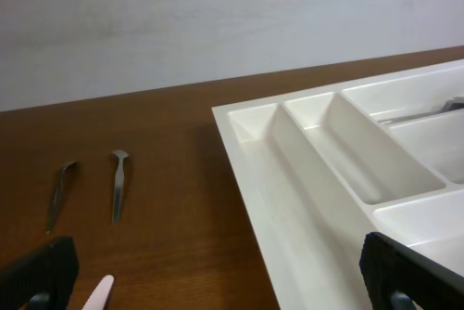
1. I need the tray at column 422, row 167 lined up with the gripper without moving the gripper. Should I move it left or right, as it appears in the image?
left
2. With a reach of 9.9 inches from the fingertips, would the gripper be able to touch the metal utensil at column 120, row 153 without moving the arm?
no
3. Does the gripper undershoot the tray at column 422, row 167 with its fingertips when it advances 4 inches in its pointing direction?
yes
